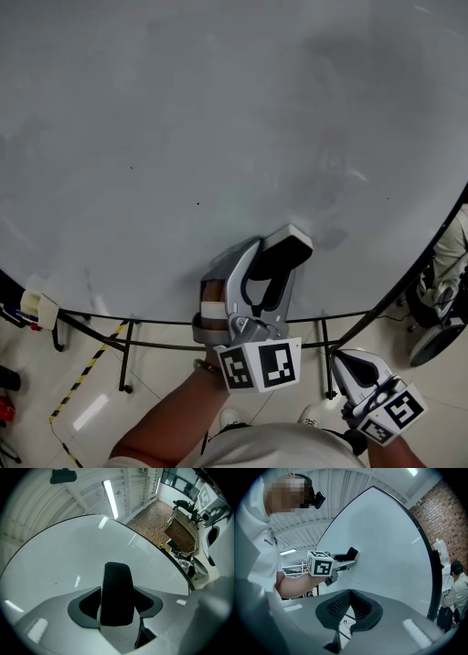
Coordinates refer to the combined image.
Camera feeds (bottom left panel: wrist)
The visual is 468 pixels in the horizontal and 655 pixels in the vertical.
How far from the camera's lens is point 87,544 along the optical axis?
0.529ft

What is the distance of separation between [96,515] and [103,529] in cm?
29.3

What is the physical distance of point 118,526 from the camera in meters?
0.31

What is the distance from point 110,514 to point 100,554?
242.4 centimetres

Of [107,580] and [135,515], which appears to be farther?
[135,515]

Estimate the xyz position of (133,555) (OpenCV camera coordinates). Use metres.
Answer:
(0.055, -0.019, 0.181)

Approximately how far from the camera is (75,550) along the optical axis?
0.14m

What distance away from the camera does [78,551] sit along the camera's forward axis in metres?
0.14

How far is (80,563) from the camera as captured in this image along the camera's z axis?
12.0cm

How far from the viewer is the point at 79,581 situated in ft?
0.32

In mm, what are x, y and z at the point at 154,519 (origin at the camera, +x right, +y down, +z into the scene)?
(1930, -2152, 2084)

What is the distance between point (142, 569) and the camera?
0.15 metres

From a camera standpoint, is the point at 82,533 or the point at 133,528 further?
the point at 133,528

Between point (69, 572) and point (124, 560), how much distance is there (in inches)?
5.76

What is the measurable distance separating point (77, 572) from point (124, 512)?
3.18m

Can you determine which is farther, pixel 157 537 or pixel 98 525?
pixel 157 537

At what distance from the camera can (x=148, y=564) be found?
17.4 centimetres
